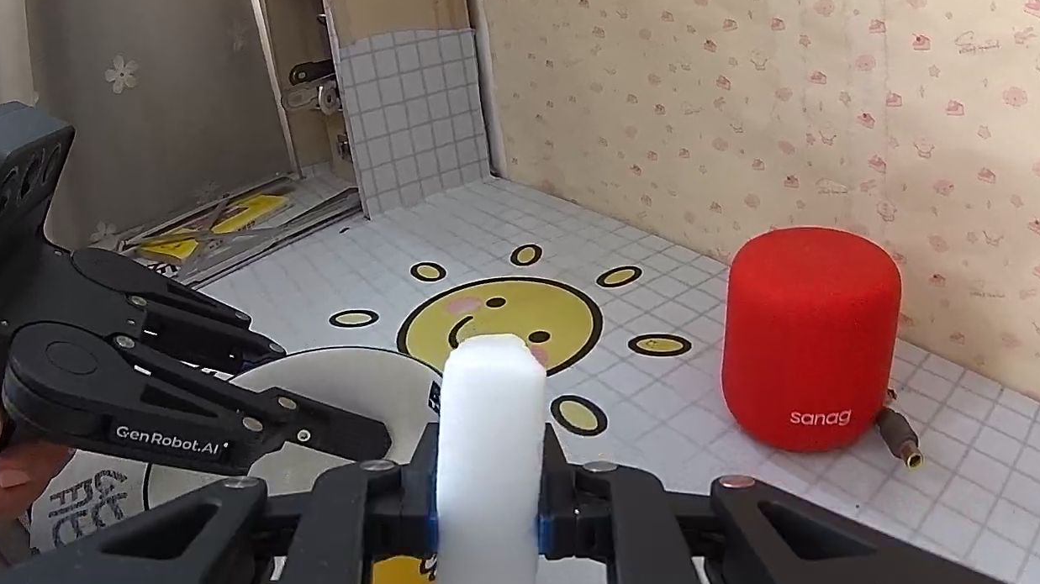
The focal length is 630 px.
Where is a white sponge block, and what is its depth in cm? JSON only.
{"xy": [492, 430], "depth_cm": 9.8}
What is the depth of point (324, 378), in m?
0.245
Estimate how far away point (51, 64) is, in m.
0.496
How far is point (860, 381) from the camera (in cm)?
21.9
